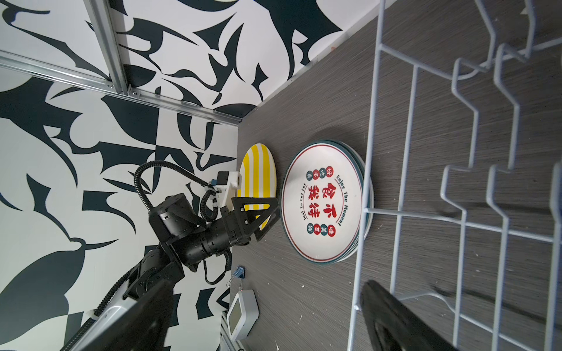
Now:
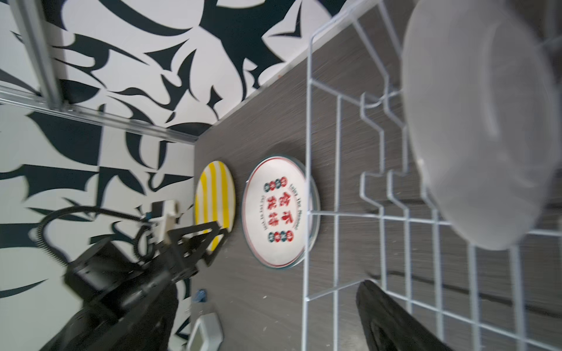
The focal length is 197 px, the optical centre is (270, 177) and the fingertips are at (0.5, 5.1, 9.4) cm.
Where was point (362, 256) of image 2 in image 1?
[426, 265]
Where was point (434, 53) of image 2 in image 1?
out of view
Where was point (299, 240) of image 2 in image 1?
[343, 237]
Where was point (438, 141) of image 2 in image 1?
out of view
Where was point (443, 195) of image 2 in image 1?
out of view
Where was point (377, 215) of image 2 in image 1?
[457, 220]
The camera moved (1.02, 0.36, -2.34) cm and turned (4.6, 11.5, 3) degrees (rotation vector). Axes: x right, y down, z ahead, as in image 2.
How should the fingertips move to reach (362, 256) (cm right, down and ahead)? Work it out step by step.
In image 1: (426, 265)
Lens distortion: small
Without the rotation = (426, 265) rotated by (-4.6, -11.5, -3) degrees = (378, 265)
Shift in x = 378 − 362 = 16 px
Pixels from centre = 378 − 270 = 108 px
Depth = (focal length × move right − pixels from centre × move ahead) / shift = (197 × 1.02 − 108 × (-2.34)) / 16 = (200.94 − (-252.72)) / 16 = 453.66 / 16 = 28.4 cm
Right of the camera ≈ 13.2 cm
Down from the camera ≈ 10.6 cm
Offset = (right, down, depth) − fingertips = (13.2, 10.6, 28.4) − (0.5, 5.1, 9.4) = (12.7, 5.5, 19.0) cm
If I closed now, would that point be between the fingertips? no
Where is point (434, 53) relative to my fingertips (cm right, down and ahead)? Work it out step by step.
In image 1: out of view, so can't triangulate
Depth ≈ 10.7 cm
Right of the camera ≈ 8.9 cm
Down from the camera ≈ -6.3 cm
Offset = (right, down, depth) − fingertips = (8.9, -6.3, 10.7) − (0.5, 5.1, 9.4) = (8.4, -11.4, 1.3) cm
If I closed now, would that point be between the fingertips? no
